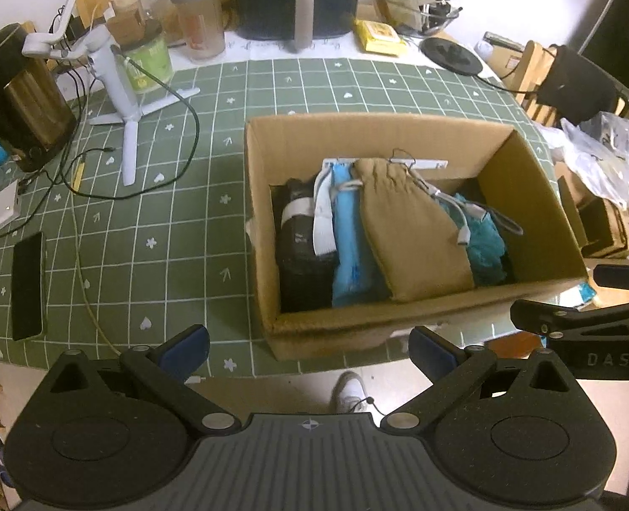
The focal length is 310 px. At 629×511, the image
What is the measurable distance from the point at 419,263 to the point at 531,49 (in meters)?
0.667

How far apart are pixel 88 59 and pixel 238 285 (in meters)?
0.362

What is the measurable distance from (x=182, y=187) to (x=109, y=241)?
0.123 m

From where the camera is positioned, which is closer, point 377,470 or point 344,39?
point 377,470

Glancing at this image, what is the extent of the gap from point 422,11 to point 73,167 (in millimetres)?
735

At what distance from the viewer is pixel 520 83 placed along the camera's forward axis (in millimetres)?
534

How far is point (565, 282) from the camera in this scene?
0.634ft

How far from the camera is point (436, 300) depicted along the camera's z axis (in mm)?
207

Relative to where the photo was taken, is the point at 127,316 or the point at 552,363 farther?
the point at 127,316

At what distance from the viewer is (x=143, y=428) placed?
0.051 metres

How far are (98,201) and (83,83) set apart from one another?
14.64 inches

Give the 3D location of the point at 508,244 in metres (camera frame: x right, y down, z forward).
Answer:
(0.202, -0.011, 0.280)

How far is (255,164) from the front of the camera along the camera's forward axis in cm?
21.6

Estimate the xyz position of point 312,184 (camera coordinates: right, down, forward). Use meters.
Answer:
(-0.002, -0.064, 0.275)

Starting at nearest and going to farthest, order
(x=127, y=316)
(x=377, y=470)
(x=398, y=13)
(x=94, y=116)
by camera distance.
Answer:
(x=377, y=470) < (x=127, y=316) < (x=94, y=116) < (x=398, y=13)

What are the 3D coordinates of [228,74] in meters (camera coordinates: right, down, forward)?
(-0.153, -0.325, 0.478)

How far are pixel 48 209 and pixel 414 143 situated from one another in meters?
0.518

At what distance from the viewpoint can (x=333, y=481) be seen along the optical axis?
0.044m

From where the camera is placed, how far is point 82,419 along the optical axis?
0.048m

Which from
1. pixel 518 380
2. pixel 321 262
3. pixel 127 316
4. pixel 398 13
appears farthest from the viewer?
pixel 398 13

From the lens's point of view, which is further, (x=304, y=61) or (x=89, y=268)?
(x=304, y=61)

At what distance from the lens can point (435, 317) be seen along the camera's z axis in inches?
7.72

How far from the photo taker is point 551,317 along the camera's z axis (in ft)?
0.422
